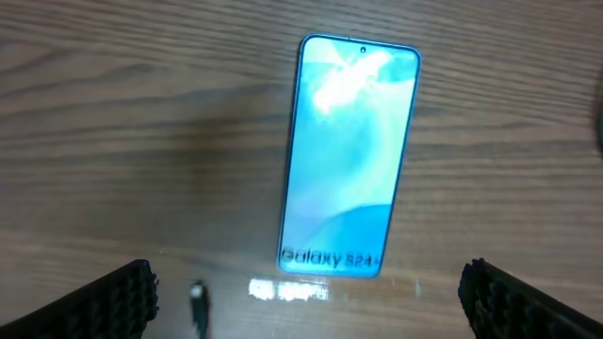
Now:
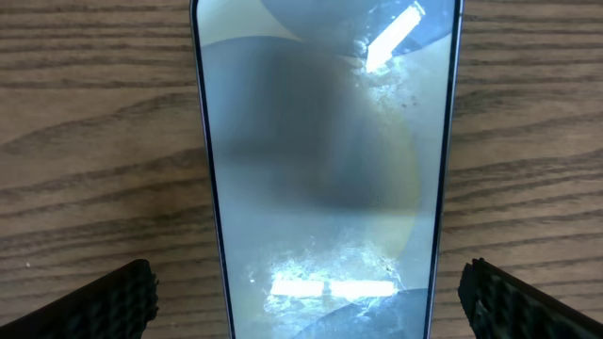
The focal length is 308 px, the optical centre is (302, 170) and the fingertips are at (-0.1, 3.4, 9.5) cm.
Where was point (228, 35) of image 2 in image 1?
[315, 60]
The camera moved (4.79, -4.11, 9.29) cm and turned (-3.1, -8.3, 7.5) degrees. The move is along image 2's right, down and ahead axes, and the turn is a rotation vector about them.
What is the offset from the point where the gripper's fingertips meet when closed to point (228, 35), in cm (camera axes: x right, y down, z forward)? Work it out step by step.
In image 1: (315, 60)
Lens distortion: small
Without the rotation = (315, 60) rotated by (3.1, 8.3, -7.5) degrees = (345, 35)
Disparity in x = 345 - 228 = 117 px
Pixels from centre = 345 - 302 = 43 px
Depth = (focal length * move right - pixels from centre * move ahead) / disparity = (308 * 4.79 - 43 * 9.29) / 117 = (1475.32 - 399.47) / 117 = 1075.85 / 117 = 9.2 cm
Right of the camera = (x - centre x) * depth / focal length = (228 - 302) * 9.2 / 308 = -2.2 cm
Down from the camera = (y - centre y) * depth / focal length = (35 - 170) * 9.2 / 308 = -4.0 cm
From the fingertips = (right, down, depth) - fingertips = (-2.2, -4.0, 9.2) - (-0.1, 3.4, 9.5) = (-2.1, -7.4, -0.3) cm
Between the fingers? no
